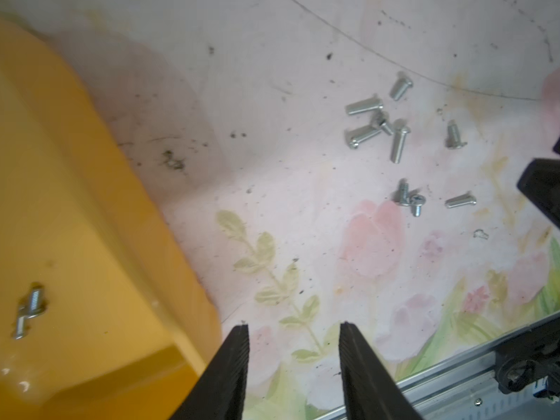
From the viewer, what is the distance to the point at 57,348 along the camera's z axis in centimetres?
17.3

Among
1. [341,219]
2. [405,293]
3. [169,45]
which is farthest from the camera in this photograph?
[405,293]

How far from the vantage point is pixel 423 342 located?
0.765 ft

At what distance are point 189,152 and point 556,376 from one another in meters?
0.473

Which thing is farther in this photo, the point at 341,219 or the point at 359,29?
the point at 341,219

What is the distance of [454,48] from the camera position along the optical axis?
144 mm

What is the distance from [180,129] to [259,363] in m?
0.185

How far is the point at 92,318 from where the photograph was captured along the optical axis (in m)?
0.169

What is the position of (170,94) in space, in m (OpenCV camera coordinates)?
(-0.060, -0.060, 0.133)

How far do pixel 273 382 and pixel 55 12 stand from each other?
0.274 metres

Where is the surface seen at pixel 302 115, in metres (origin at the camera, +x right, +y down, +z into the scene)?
(0.014, -0.055, 0.146)

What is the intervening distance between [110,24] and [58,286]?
0.146 m

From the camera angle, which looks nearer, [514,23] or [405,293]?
[514,23]

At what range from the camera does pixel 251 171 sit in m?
0.154

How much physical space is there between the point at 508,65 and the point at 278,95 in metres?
0.162

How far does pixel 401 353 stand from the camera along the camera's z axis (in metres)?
0.233

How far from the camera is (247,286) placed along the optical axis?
18.2 cm

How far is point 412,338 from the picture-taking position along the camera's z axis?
229mm

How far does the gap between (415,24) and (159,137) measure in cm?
16.5

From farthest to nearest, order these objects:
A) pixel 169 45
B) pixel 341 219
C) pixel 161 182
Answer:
pixel 341 219 > pixel 161 182 > pixel 169 45

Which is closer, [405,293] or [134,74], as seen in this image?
[134,74]

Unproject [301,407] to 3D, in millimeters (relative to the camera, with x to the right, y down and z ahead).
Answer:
(22, 182, 237)

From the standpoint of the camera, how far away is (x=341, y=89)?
0.472 feet
